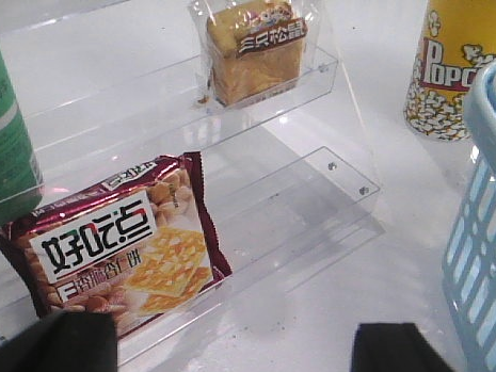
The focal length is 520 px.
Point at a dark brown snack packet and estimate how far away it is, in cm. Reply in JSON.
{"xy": [127, 249], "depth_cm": 36.0}
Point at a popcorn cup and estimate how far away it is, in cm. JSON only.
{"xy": [466, 34], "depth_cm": 49.4}
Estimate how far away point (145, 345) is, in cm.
41.0
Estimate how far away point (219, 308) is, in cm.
43.7
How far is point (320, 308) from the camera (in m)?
0.44
